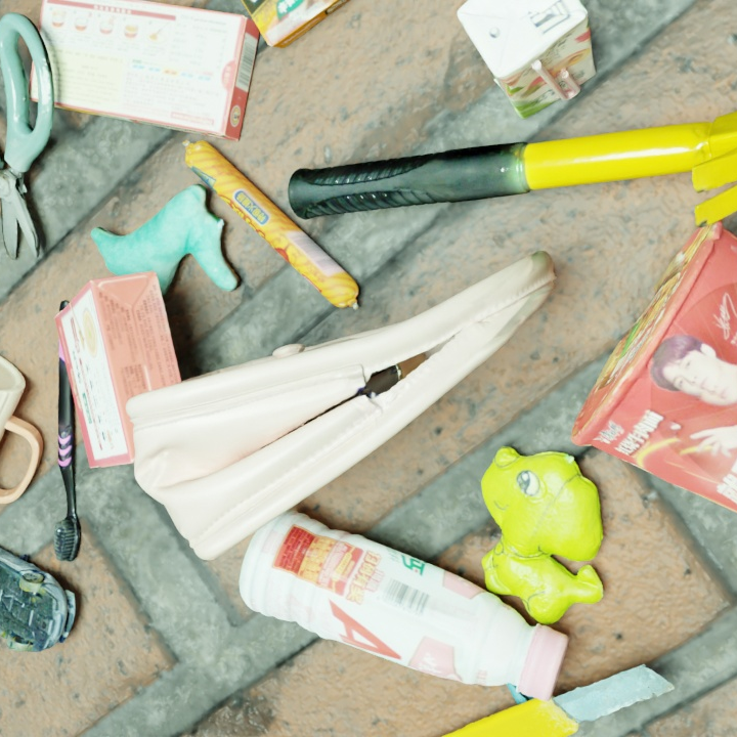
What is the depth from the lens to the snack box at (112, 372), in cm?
61.8
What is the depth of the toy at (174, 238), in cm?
63.1
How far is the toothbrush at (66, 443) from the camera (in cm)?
67.4
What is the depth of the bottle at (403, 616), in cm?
57.2
